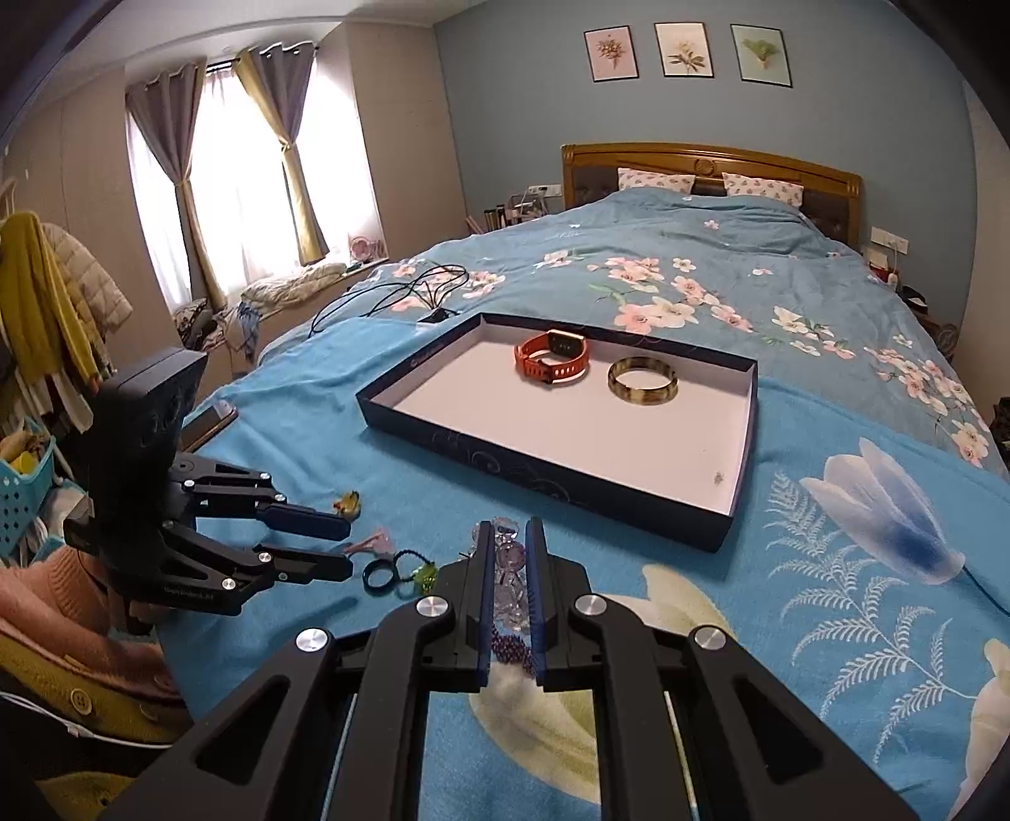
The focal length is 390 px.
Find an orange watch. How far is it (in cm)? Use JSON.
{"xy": [569, 346], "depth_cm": 36.3}
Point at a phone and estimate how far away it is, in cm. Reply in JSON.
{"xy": [197, 431], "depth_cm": 36.7}
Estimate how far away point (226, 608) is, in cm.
12.7
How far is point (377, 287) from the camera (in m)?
1.028
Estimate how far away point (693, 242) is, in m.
1.024
